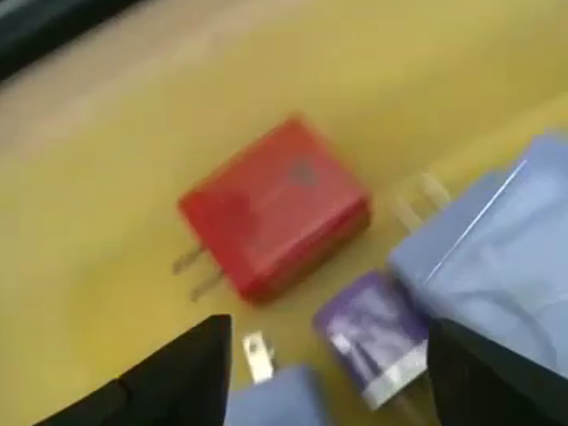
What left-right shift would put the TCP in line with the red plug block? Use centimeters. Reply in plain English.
Around 1.2cm to the left.
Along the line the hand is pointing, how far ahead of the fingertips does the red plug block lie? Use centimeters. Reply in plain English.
Something like 7.1cm.
